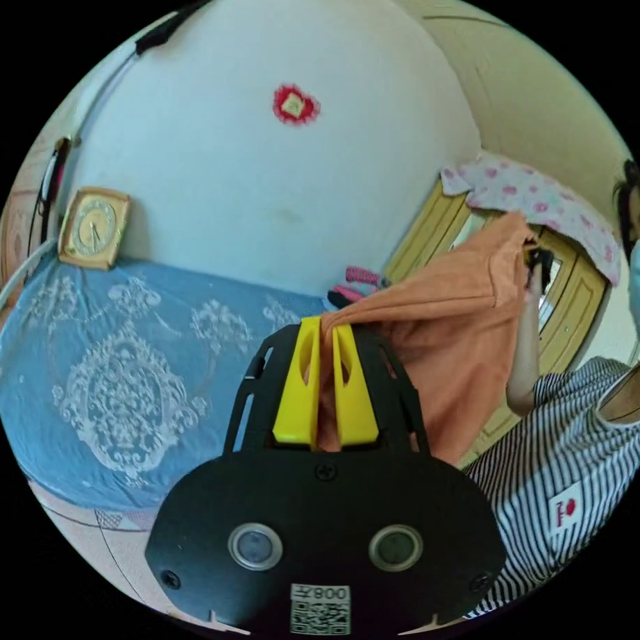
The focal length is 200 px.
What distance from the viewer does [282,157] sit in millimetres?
1084

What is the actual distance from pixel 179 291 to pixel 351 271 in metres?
1.52

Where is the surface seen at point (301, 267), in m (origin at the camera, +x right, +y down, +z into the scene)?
(-0.173, -0.488, 1.788)

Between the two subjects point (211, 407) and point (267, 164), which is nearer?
point (211, 407)

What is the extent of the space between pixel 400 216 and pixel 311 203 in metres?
1.23

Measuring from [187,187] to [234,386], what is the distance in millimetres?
1224

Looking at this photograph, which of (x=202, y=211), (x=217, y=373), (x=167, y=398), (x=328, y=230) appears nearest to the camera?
(x=167, y=398)

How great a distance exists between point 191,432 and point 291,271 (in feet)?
4.95

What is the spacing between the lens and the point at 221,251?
128.7cm

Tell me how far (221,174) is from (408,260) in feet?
6.95

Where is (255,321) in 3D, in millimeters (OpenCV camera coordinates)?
(-399, 9, 1170)

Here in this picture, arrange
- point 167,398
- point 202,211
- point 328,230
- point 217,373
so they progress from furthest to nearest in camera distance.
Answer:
1. point 328,230
2. point 202,211
3. point 217,373
4. point 167,398

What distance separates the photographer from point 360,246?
6.644ft

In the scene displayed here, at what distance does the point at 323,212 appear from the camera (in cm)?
154.5

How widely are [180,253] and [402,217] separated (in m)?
2.33

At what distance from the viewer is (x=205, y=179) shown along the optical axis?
36.87 inches

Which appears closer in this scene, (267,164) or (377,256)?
(267,164)

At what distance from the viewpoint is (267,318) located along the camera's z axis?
4.145 feet

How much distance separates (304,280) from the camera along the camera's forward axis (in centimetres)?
189.8

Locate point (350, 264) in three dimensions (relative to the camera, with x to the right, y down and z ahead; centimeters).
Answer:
(34.0, -62.2, 211.3)

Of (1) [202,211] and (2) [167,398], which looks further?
(1) [202,211]

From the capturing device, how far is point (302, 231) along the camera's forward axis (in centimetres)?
156.2

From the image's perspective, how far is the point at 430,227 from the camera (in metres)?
1.99
